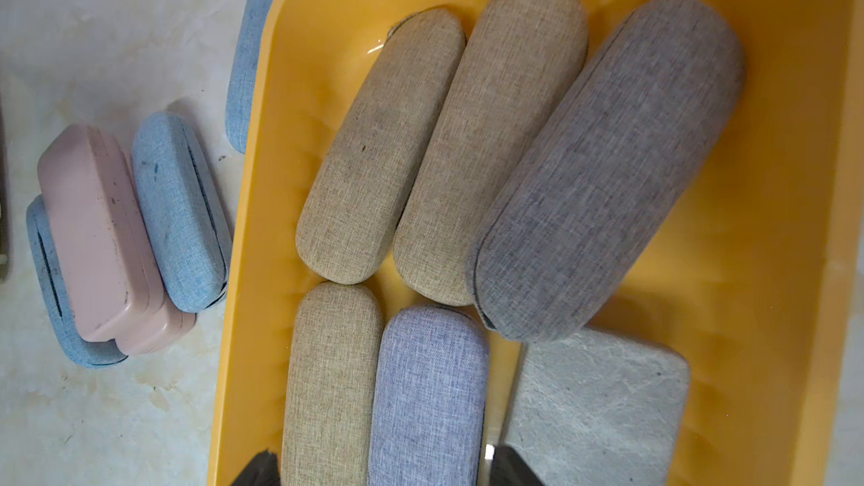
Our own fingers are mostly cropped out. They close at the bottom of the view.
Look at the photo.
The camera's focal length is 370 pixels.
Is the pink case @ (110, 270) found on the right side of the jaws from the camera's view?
no
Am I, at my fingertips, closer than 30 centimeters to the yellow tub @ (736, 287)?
yes
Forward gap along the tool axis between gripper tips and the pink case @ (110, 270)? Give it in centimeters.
approx. 18.8 centimeters
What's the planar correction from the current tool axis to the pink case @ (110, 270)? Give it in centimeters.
left: 21.3 centimeters, then down: 4.5 centimeters
